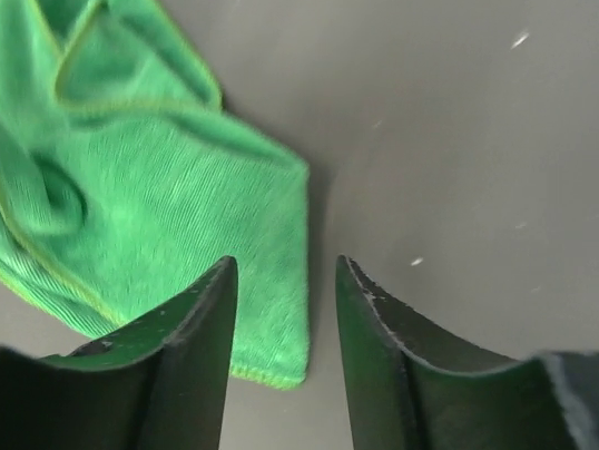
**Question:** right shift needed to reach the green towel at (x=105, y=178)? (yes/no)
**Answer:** no

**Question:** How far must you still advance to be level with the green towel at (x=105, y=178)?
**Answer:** Estimated 5.3 cm.

